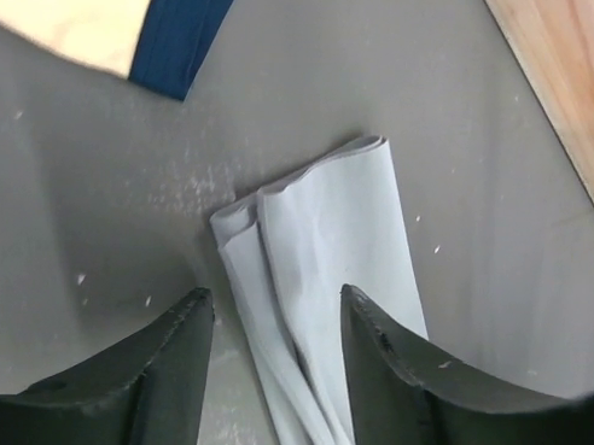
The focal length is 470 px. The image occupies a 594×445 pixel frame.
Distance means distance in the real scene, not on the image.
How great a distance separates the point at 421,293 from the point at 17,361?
0.521 ft

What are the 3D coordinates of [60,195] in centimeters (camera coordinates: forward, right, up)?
(12.0, -6.2, 0.7)

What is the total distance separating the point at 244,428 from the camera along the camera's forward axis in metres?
0.169

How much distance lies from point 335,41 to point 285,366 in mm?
115

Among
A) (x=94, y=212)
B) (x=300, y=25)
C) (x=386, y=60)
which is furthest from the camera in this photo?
(x=386, y=60)

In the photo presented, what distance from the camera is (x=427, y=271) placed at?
8.30 inches

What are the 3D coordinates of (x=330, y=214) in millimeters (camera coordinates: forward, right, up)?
(169, 12, 3)

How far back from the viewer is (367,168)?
0.573 ft

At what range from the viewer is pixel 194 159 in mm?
140

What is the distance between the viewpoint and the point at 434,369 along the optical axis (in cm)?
8.3

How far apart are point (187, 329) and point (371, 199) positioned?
92 mm

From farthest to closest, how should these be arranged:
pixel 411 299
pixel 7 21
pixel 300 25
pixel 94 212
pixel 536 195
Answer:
pixel 536 195 → pixel 411 299 → pixel 300 25 → pixel 94 212 → pixel 7 21

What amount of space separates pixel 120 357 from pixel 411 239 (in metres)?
0.141

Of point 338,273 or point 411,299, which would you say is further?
point 411,299

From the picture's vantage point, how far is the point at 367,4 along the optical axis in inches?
6.48

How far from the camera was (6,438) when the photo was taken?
0.044 m

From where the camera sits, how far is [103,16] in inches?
4.52

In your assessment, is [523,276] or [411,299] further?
[523,276]

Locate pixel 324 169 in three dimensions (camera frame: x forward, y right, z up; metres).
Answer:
(0.163, 0.009, 0.018)

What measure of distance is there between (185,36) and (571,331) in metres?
0.293

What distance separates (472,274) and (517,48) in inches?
4.05

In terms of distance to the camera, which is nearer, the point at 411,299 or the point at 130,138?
the point at 130,138

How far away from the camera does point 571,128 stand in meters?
0.237
